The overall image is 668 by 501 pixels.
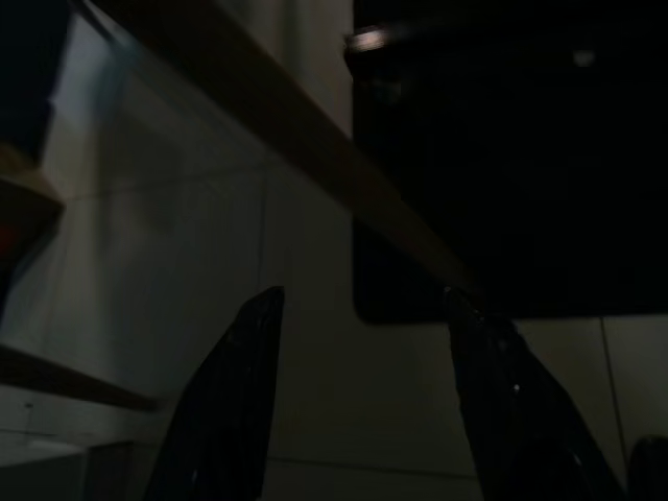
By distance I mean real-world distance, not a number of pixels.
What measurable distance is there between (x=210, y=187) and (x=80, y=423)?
0.58m

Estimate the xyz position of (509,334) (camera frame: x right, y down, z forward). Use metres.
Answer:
(0.036, 0.017, 0.086)

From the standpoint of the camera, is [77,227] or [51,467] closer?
[51,467]

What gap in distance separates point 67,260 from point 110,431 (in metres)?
0.43

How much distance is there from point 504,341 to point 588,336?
26.04 inches

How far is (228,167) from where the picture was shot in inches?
36.74

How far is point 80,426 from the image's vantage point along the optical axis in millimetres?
908

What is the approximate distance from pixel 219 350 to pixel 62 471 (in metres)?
0.94

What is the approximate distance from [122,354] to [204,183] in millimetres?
411

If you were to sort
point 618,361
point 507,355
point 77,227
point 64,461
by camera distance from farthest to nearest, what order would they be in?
point 77,227
point 64,461
point 618,361
point 507,355

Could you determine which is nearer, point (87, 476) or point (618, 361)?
point (618, 361)

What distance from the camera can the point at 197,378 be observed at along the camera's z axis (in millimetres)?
78

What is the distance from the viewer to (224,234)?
898mm

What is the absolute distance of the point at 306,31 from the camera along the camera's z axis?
3.111 feet

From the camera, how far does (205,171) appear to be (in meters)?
0.95

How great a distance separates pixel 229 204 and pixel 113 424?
523 millimetres

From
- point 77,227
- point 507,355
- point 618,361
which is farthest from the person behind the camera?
point 77,227

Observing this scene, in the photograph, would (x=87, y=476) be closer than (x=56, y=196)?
Yes

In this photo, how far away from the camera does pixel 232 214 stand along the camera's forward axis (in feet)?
2.96

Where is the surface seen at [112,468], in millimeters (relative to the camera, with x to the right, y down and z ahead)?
(-444, 431, 840)

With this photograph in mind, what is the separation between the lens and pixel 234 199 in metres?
0.91

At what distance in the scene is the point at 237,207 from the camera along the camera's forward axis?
0.90m

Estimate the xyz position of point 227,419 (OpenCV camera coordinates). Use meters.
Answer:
(-0.018, 0.027, 0.069)
